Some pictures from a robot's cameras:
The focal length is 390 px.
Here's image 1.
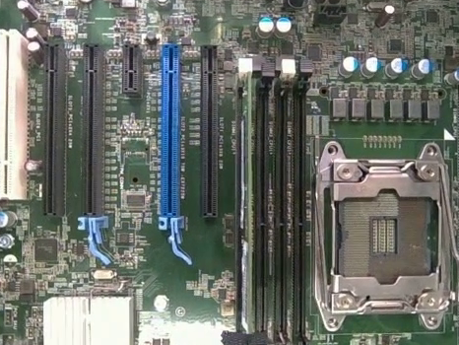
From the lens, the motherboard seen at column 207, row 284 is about 207 millimeters away.
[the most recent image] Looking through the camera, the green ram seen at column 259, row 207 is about 209 millimeters away.
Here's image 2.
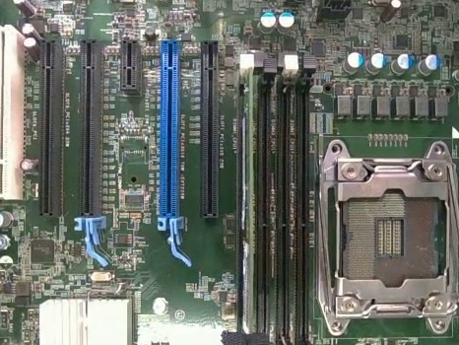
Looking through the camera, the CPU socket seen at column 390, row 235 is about 205 millimeters away.
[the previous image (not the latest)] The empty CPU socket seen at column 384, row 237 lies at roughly 211 millimeters from the camera.
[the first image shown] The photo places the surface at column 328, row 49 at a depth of 222 millimeters.
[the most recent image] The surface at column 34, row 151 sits 204 millimeters from the camera.
